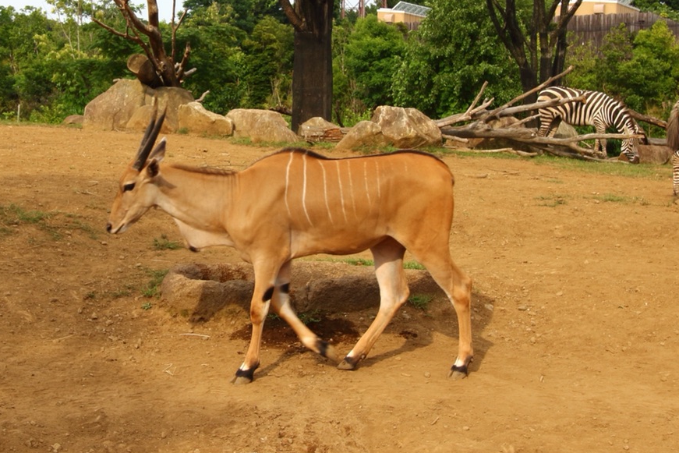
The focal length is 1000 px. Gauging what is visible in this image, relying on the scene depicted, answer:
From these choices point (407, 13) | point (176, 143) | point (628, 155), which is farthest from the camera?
point (407, 13)

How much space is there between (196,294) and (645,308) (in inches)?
143

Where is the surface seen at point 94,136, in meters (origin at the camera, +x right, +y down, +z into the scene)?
(-4.14, -1.51, 16.58)

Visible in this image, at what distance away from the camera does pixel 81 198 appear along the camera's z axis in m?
11.3

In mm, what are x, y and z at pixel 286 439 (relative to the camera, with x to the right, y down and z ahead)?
(-314, 1223, 5884)

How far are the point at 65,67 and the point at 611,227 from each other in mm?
16348

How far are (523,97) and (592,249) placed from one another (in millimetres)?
11670

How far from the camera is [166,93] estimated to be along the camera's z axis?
1914 cm

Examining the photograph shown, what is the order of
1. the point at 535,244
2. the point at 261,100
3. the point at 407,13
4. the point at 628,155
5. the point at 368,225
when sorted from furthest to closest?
the point at 407,13 > the point at 261,100 > the point at 628,155 > the point at 535,244 > the point at 368,225

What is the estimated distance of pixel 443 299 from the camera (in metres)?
8.32

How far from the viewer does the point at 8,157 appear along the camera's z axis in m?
13.3

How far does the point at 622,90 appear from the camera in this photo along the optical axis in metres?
27.2

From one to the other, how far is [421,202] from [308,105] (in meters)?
14.4

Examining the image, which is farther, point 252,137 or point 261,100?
point 261,100

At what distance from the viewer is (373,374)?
6957 mm

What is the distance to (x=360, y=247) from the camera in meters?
7.15

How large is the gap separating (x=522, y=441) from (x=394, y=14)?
47210mm

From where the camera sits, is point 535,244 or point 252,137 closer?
point 535,244

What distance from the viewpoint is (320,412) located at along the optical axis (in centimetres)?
618

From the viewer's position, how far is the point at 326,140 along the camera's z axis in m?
19.4

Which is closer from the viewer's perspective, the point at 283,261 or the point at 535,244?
the point at 283,261

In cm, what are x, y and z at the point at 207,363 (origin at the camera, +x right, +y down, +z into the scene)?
(-93, 96, 708)

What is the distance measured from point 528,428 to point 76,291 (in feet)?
13.5
